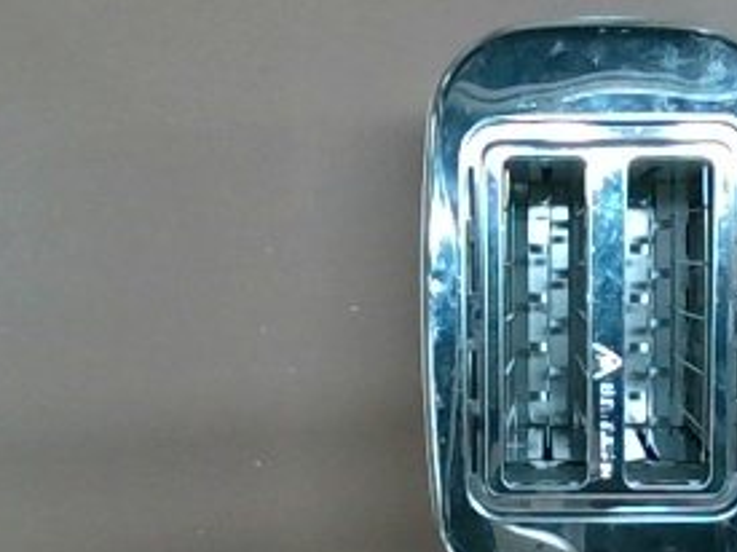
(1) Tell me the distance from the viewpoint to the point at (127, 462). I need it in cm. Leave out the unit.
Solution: 65.5
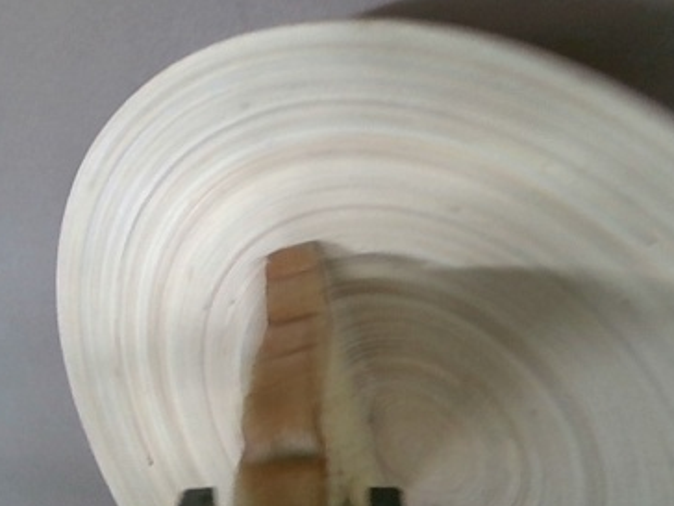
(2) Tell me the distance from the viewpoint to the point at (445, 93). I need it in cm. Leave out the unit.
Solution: 17.3
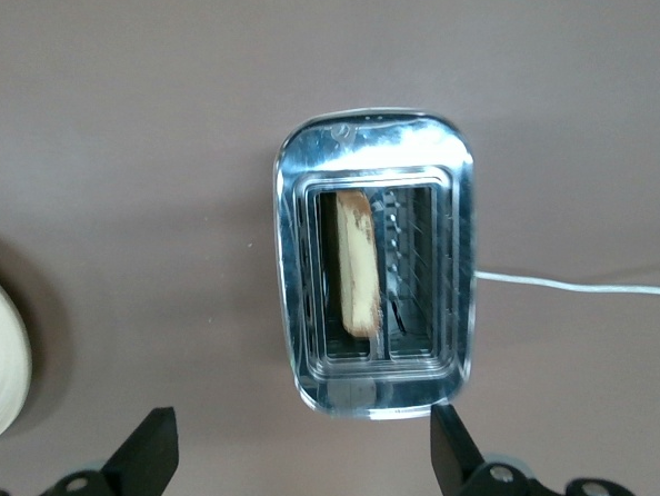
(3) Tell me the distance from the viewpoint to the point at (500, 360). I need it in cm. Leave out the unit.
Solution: 54.0
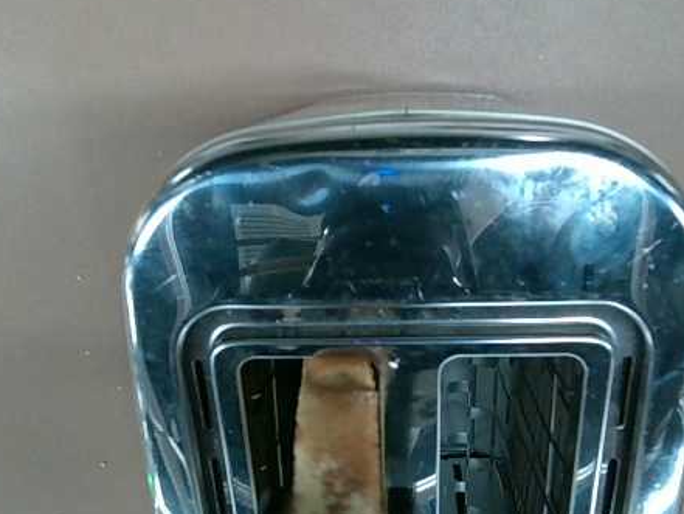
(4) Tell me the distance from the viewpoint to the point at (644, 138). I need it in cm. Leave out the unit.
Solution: 30.2
